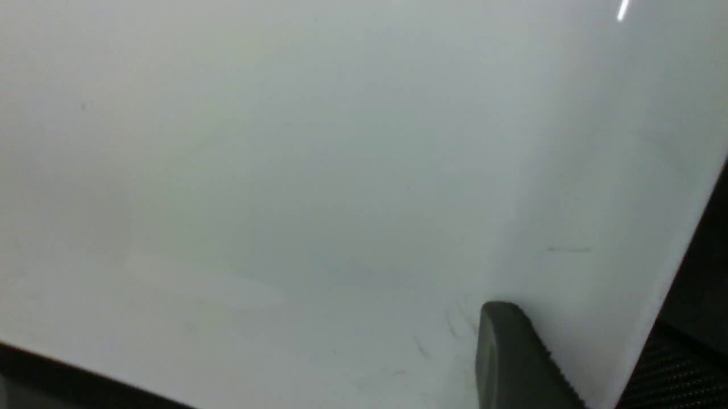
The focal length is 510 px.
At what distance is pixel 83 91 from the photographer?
13.9 centimetres

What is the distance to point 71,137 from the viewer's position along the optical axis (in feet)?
0.48

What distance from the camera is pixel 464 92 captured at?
0.11m

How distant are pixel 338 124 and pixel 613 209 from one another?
6.3 centimetres

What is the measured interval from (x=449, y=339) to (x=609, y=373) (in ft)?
0.12

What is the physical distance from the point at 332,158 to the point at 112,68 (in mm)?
63

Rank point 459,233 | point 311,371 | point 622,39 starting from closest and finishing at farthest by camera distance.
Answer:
point 622,39
point 459,233
point 311,371

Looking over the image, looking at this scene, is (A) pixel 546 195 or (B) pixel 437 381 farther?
(B) pixel 437 381

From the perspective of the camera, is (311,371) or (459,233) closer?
(459,233)

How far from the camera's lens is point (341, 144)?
0.12 m

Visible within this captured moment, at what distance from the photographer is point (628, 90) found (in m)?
0.10

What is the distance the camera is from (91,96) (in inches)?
5.44

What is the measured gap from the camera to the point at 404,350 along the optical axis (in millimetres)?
136

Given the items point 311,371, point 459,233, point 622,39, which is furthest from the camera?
point 311,371

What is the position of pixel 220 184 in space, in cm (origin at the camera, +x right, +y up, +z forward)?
(-3.9, 0.7, 13.6)

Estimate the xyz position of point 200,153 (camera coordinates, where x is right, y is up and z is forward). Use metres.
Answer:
(-0.043, 0.015, 0.134)

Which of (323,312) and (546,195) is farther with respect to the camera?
(323,312)

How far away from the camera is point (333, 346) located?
5.56 inches

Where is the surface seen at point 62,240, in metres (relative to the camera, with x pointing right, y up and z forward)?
(-0.092, -0.009, 0.157)

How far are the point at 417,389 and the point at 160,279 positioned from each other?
0.08 metres

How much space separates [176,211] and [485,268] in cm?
8.5

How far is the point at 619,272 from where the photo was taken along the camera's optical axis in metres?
0.11
